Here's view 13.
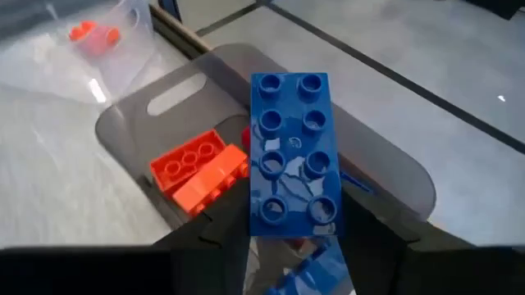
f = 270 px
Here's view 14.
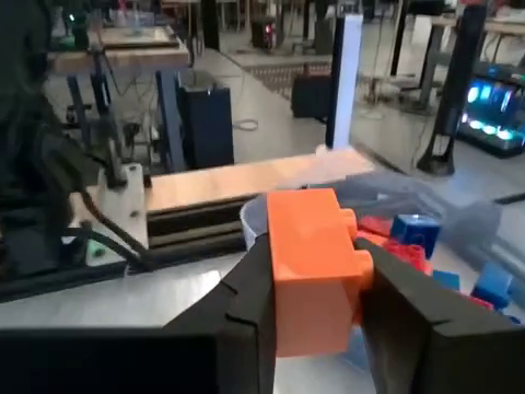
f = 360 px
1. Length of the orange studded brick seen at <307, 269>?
0.045 metres
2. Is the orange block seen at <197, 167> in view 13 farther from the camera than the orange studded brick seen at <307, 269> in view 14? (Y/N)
Y
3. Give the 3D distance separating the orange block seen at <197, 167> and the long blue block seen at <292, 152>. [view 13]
0.139 metres
